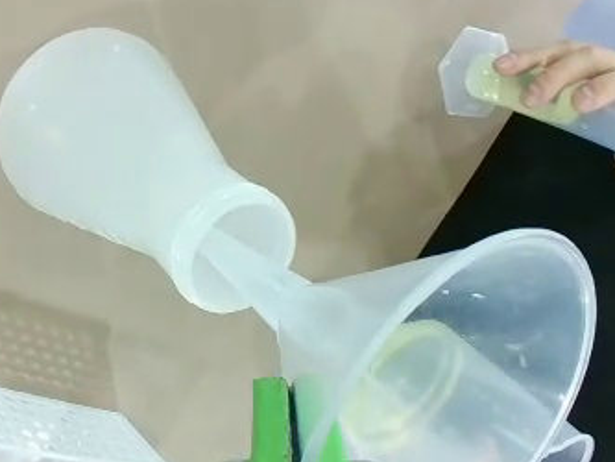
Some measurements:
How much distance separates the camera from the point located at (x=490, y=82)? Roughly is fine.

0.43 m

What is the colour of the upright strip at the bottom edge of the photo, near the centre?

Bright green

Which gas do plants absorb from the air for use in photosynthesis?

Plants absorb carbon dioxide for use in photosynthesis.

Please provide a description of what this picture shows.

The picture shows a translucent funnel with its stem in the mouth of a whitish conical flask, while a hand holds a clear vessel with a hexagonal base at the upper right.

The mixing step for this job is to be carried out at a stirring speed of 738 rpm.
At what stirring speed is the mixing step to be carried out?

The mixing step is to be carried out at 738 rpm.

